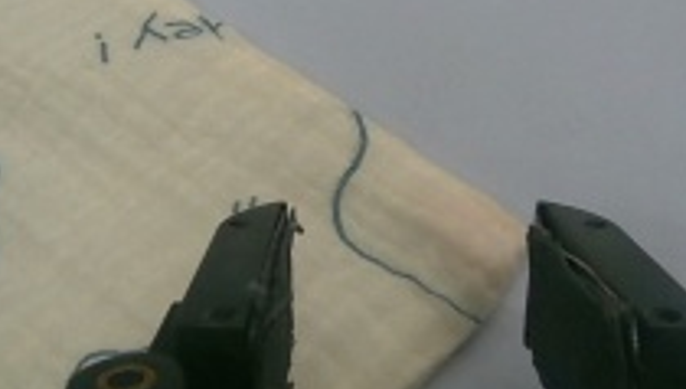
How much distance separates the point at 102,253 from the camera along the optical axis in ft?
0.46

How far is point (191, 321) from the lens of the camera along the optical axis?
0.07 metres

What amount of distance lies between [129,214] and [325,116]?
1.75 inches

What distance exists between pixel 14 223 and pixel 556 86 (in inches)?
4.50

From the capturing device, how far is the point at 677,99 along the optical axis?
14.4 centimetres

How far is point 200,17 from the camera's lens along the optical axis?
16.3cm

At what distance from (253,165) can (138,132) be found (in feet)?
0.09

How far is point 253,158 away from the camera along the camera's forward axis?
0.477ft

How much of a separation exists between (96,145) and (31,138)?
1.5cm

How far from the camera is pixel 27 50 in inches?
6.40

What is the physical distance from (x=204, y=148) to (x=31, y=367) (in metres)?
0.05

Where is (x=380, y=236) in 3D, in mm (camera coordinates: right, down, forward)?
(7, 8, 135)

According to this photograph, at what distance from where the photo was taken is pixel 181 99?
153 millimetres

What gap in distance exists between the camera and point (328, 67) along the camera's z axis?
154 mm

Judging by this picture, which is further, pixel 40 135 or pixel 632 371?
pixel 40 135

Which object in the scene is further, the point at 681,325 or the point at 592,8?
the point at 592,8

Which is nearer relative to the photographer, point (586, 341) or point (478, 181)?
point (586, 341)

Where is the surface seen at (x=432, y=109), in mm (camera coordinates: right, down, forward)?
(19, -17, 147)

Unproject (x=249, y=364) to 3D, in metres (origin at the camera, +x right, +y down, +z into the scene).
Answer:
(-0.010, 0.017, 0.072)

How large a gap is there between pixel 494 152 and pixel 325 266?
0.04m

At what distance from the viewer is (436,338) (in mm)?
127
